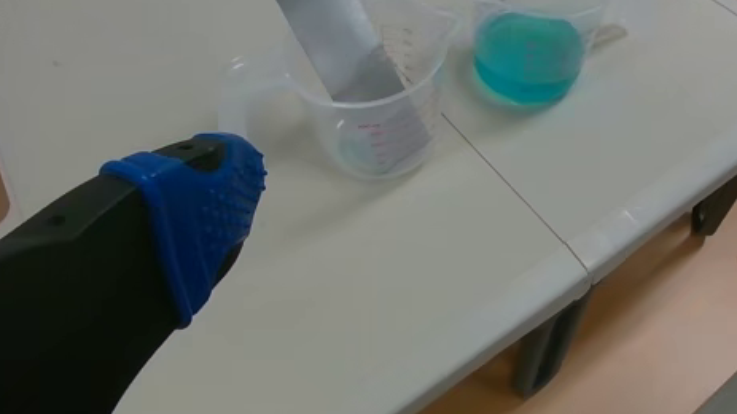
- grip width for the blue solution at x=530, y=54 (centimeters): 7.3
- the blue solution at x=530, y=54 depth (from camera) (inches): 15.9
